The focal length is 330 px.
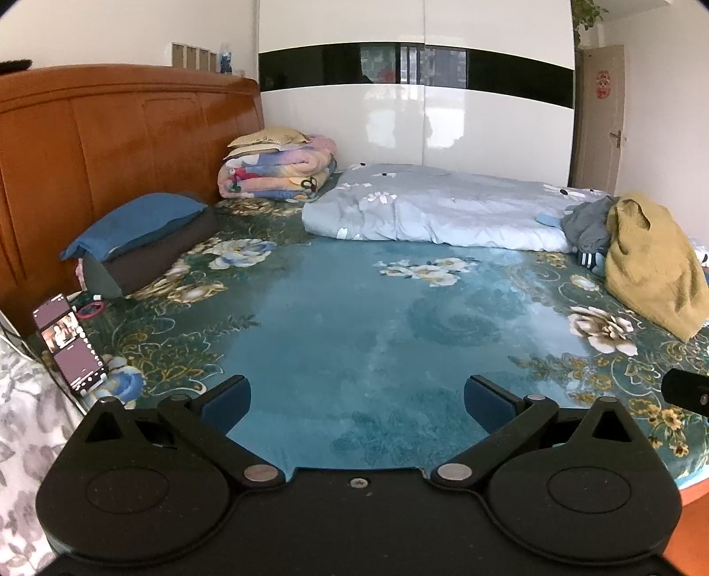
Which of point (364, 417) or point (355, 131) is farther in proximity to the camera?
point (355, 131)

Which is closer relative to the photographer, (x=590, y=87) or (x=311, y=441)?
(x=311, y=441)

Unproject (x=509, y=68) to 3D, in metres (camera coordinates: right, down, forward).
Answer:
(0.941, -1.439, 1.580)

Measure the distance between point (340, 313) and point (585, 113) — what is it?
3.97m

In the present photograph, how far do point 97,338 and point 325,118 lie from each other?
1.88m

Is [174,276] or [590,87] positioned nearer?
[174,276]

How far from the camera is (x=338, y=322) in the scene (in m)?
0.54

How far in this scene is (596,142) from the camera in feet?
8.62

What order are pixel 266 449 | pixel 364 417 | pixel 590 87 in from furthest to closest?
pixel 590 87
pixel 364 417
pixel 266 449

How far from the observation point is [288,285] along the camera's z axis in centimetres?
66.0

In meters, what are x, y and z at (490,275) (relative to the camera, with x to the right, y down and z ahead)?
(0.283, -0.043, 0.684)

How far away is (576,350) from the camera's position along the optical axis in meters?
0.44

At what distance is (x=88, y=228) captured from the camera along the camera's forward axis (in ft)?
2.04

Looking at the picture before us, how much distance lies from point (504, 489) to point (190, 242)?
0.94 metres

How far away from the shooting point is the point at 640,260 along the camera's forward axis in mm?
562

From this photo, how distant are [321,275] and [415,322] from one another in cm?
25.2

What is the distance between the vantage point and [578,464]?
5.3 cm

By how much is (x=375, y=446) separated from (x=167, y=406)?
288 mm

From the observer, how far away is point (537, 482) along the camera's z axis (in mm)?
51

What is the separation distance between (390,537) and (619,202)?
944 millimetres

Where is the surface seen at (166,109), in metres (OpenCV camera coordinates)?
(-0.681, -0.652, 0.874)

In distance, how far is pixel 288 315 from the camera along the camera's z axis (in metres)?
0.56

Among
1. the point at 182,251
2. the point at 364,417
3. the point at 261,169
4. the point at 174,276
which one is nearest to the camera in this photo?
the point at 364,417
